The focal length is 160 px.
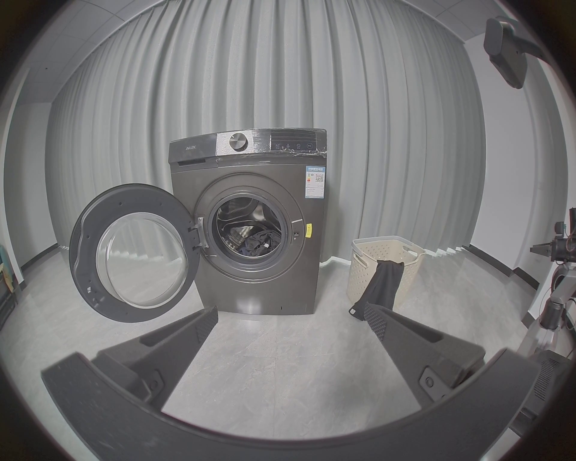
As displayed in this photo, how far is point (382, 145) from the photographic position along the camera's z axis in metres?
0.937

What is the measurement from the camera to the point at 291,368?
496 mm

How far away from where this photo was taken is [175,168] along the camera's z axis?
19.56 inches

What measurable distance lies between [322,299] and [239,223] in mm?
669

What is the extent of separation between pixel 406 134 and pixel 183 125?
1.650 meters

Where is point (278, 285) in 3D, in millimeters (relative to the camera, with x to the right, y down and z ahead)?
(-44, 246, 672)

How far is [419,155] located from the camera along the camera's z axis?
96.0cm

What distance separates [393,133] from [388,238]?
82.1cm

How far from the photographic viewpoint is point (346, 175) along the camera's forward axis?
3.509ft

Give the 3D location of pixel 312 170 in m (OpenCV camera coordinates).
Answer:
(0.083, -0.205, 0.507)

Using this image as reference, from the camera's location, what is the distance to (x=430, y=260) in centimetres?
120.5

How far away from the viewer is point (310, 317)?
0.748m

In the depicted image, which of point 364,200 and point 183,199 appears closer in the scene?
point 183,199

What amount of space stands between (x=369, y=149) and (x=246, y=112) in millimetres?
911

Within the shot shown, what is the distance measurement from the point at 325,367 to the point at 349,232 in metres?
0.941

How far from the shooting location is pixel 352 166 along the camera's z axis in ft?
3.356

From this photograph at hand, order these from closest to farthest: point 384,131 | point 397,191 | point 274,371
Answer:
point 274,371 → point 384,131 → point 397,191

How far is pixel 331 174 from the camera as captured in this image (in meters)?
1.003

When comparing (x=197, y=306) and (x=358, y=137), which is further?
(x=358, y=137)

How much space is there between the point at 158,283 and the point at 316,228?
23.86 inches

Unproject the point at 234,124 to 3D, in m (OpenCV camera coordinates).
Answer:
(-0.350, -0.695, 0.875)

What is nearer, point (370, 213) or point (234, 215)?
point (234, 215)

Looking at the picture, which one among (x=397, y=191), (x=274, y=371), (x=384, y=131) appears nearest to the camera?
(x=274, y=371)
